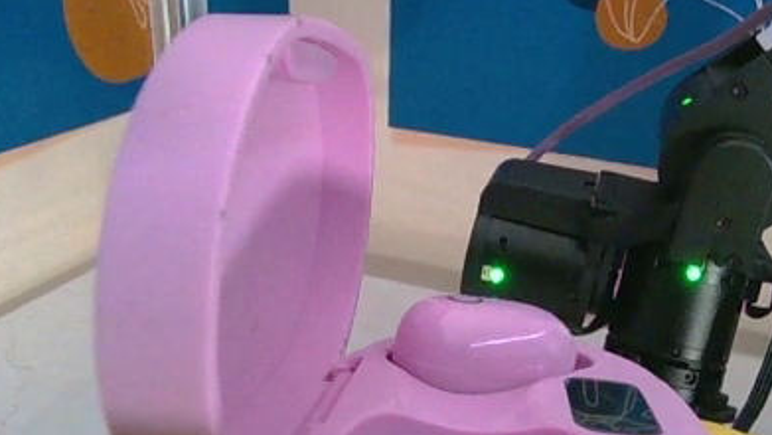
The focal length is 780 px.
At its longest, the glossy lilac-pink seated earbud measures roughly 21 mm.
